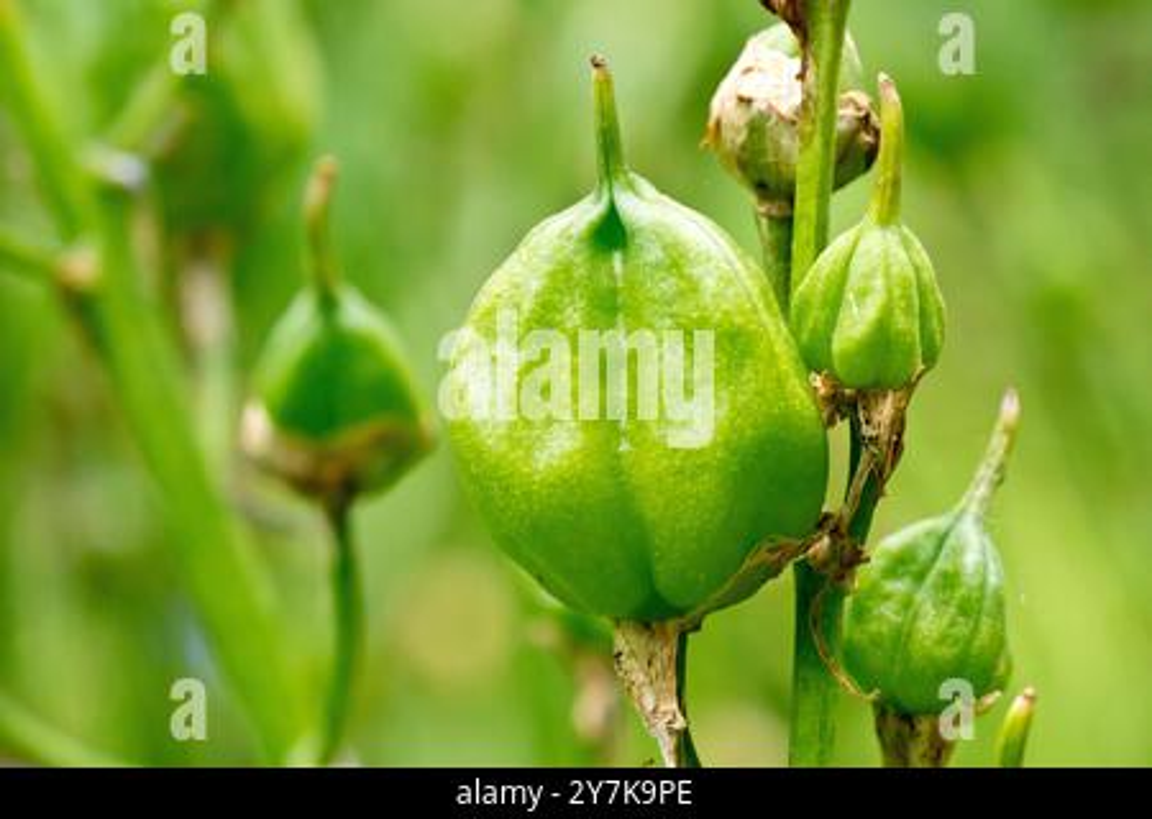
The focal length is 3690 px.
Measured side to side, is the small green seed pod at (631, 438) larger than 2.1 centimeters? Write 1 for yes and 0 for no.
0
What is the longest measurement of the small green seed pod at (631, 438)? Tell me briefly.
around 1.5 centimeters
